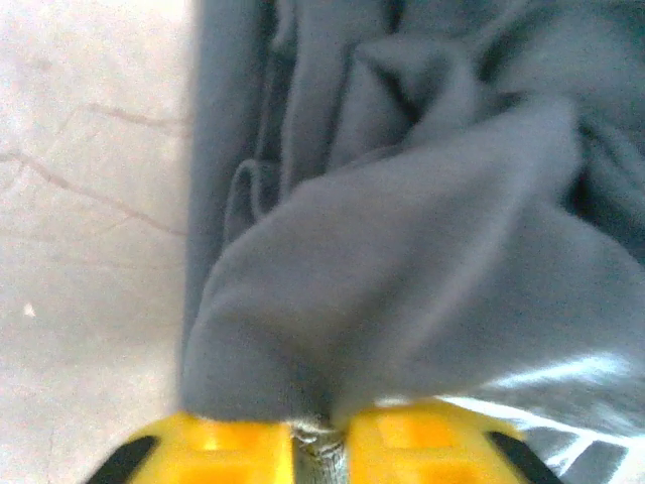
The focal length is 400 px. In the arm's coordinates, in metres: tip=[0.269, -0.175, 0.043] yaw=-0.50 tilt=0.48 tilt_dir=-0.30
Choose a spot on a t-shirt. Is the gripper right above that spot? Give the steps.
T-shirt: at (423, 252)
Spot straight below the gripper: (320, 393)
Offset right in the image ≈ 0.013 m
Offset up in the image ≈ 0.038 m
Image right, in the arm's axes = (cos(yaw), sin(yaw)) = (cos(-0.50), sin(-0.50)) = (0.878, -0.479)
Image up, in the arm's axes = (-sin(yaw), cos(yaw)) = (0.479, 0.878)
Move = offset right · image right + offset up · image up = 0.013 · (0.878, -0.479) + 0.038 · (0.479, 0.878) = (0.030, 0.027) m
Target = tip + move = (0.269, -0.175) + (0.030, 0.027) = (0.299, -0.148) m
Length of the move = √(0.030² + 0.027²) = 0.040 m
Lined up (within 0.02 m)? 0.040 ≥ 0.02, so no
